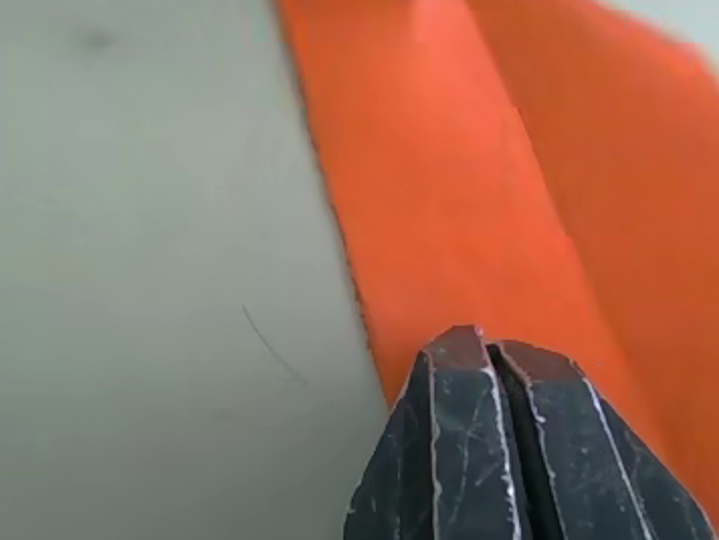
Seen from the camera, of the spot at <433, 460> and the spot at <259, 69> the further one is the spot at <259, 69>.
The range from the camera to the spot at <580, 280> is 11.8cm.
The 3D distance between the spot at <158, 421> and the spot at <433, 460> comes to 3.5cm.
